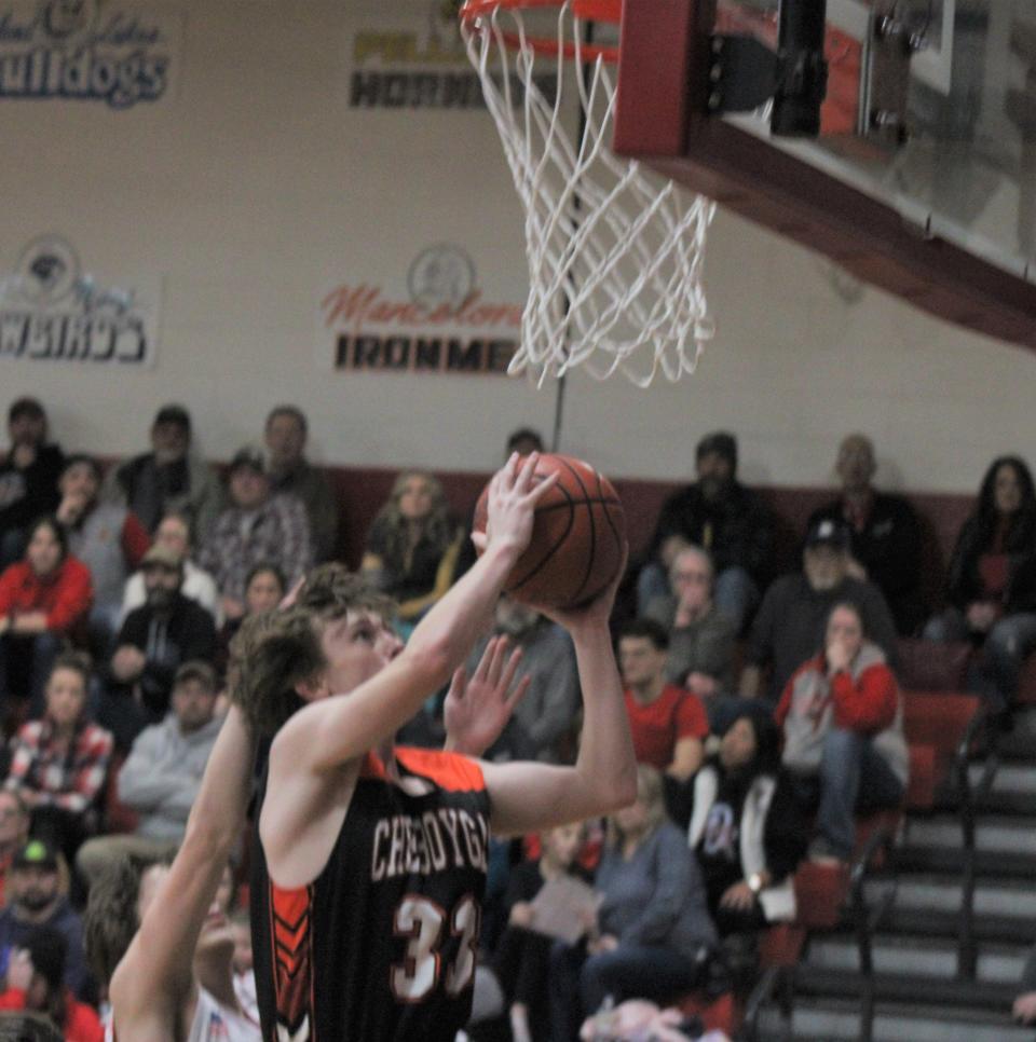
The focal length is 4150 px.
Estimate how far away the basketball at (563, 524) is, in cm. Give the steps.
Edges: (584, 462), (546, 612)
True size ≈ 25.2 cm
Size in the image = √((584 − 546)² + (612 − 462)²) = 155 px
Distance = focal length × true size ÷ size in the image = 4150 × 25.2 ÷ 155 = 674.7 cm
